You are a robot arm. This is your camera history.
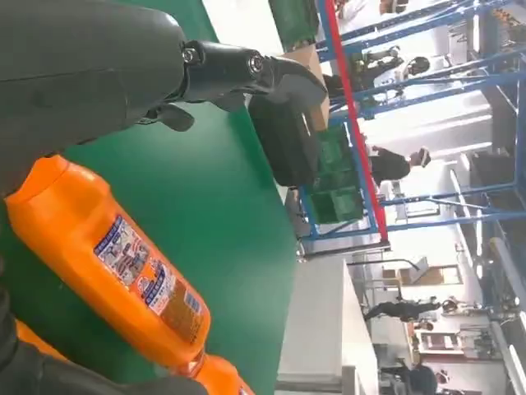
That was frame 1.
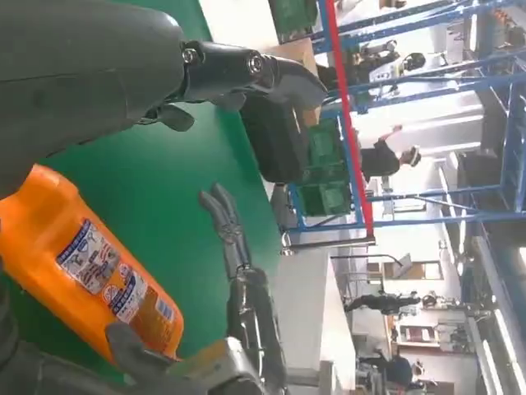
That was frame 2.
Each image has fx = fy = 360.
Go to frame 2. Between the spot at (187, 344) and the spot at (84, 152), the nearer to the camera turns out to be the spot at (84, 152).
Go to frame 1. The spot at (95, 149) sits 14.6 in from the camera.
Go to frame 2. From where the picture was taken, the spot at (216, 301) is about 23.3 in away.
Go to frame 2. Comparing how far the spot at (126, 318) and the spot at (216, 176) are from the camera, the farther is the spot at (216, 176).
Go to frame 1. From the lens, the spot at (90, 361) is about 13.1 in away.
